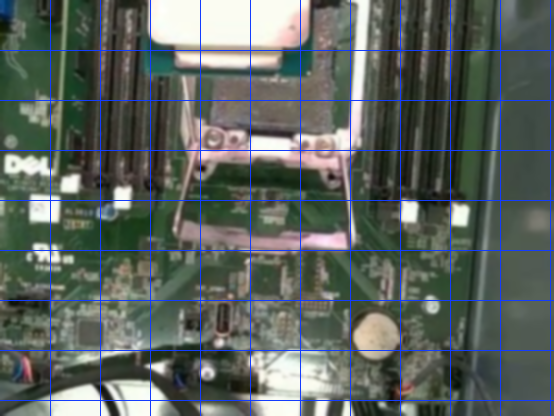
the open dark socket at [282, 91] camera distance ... 0.244 m
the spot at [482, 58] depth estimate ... 0.250 m
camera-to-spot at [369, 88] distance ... 0.249 m
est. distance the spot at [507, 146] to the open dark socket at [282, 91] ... 0.093 m
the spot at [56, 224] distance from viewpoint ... 0.249 m
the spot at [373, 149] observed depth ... 0.249 m
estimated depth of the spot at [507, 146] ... 0.234 m
